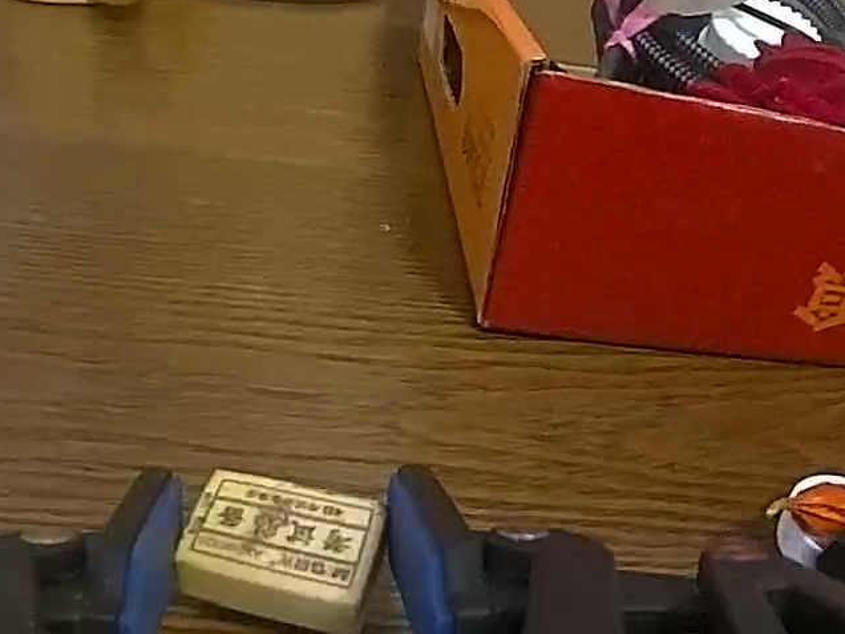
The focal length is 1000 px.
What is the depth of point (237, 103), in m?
0.370
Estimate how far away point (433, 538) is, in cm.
11.5
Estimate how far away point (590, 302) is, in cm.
24.0
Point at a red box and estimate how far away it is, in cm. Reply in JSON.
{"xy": [801, 250], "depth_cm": 22.7}
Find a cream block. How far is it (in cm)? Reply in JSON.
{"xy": [283, 552], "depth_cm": 15.0}
